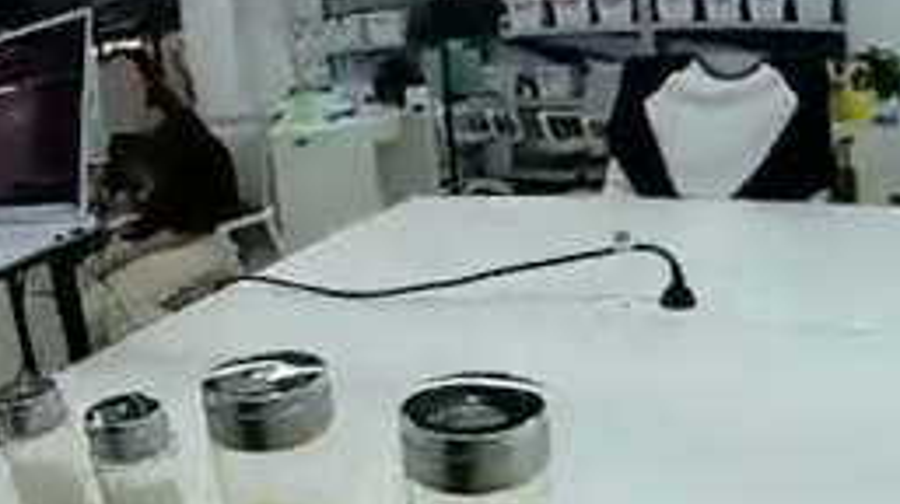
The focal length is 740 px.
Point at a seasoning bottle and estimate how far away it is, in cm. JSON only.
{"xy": [267, 404], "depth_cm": 28.7}
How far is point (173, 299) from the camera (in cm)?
228.2
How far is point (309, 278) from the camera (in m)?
0.926
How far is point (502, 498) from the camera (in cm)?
24.6
